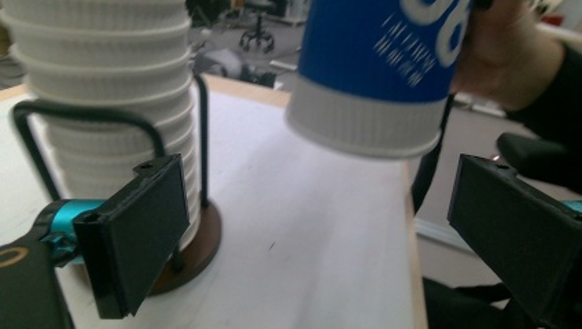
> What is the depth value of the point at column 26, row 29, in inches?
Somewhere near 4.6 inches.
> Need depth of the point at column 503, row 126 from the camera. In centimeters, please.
Depth: 232.0 centimeters.
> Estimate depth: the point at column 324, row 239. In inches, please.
Looks like 10.3 inches.
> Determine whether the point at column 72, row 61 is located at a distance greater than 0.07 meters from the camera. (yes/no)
Yes.
